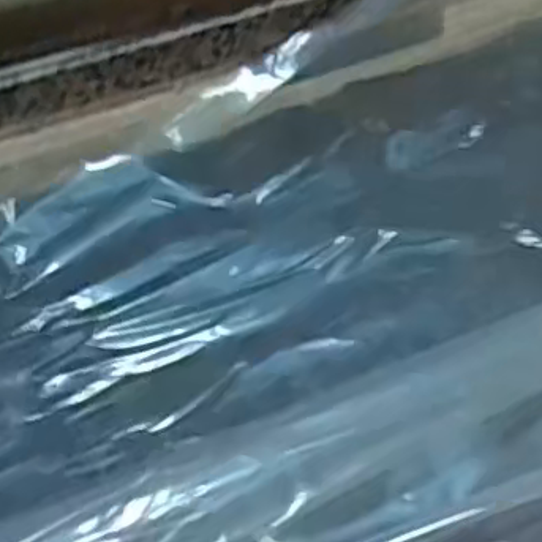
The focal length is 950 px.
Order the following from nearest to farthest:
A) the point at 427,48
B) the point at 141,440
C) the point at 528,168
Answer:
the point at 141,440 < the point at 528,168 < the point at 427,48

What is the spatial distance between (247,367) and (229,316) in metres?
0.021

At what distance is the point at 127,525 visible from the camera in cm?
29.8

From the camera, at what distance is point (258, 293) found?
34.5 cm

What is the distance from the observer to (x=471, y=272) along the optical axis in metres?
0.347

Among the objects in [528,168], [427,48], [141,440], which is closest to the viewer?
[141,440]

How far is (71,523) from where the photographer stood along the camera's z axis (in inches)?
11.69

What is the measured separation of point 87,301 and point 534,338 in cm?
16.0

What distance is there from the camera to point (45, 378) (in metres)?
0.330

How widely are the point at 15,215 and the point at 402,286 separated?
5.57 inches

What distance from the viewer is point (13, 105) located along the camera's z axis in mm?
385

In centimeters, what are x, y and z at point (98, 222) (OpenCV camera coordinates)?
(-6.3, -1.8, 35.5)

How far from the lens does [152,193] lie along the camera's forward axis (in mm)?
362

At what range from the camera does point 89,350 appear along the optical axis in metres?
0.334

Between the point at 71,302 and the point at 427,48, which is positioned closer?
the point at 71,302

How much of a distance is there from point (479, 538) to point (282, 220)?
5.68 inches

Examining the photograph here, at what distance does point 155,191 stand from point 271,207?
4.4cm

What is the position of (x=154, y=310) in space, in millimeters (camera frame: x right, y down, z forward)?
(-42, 14, 342)

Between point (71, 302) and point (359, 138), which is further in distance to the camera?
point (359, 138)

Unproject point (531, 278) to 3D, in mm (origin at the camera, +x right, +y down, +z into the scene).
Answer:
(97, 3, 345)

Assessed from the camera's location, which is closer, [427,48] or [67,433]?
[67,433]

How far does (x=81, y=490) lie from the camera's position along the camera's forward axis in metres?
0.307
